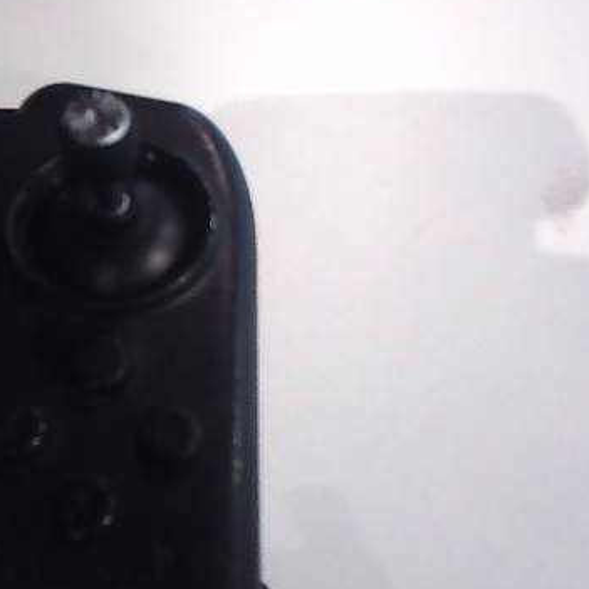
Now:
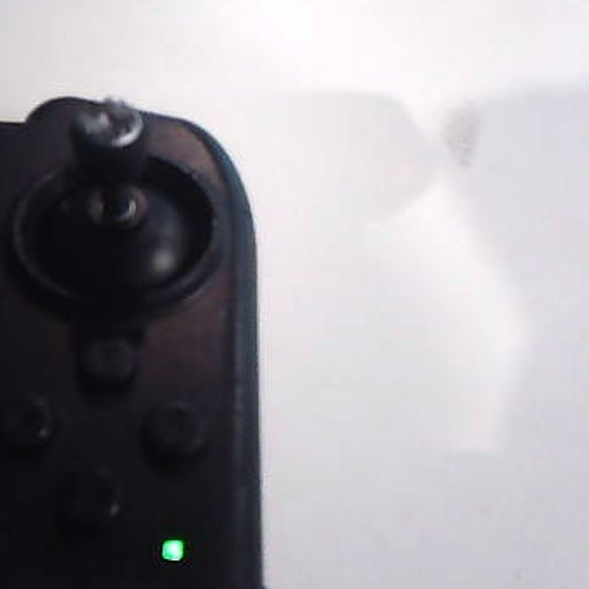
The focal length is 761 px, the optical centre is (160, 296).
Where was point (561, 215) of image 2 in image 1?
out of view
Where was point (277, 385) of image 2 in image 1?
[287, 448]
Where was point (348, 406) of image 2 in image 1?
[359, 487]
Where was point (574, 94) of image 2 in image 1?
out of view
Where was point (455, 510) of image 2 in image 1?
out of view
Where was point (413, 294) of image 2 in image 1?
[463, 373]
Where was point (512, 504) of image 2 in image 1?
out of view
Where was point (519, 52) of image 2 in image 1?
out of view
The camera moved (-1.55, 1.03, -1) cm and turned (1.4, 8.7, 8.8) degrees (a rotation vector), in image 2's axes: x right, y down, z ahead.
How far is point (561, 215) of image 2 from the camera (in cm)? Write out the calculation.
Same point in image 1: out of view, so can't triangulate
Depth by eye ≈ 15.6 cm
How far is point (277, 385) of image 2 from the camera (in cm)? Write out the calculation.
Same point in image 1: (287, 448)
Lens distortion: small
Without the rotation = (287, 448) rotated by (-1.4, -8.7, -8.8) degrees = (194, 453)
Disparity in x = 194 - 277 = -83 px
Pixels from centre = 194 - 160 = 34 px
Depth = (focal length · move right - pixels from centre · move ahead) / disparity = (761 · (-1.55) - 34 · (-1)) / (-83) = (-1179.55 - (-34)) / (-83) = -1145.55 / (-83) = 13.8 cm
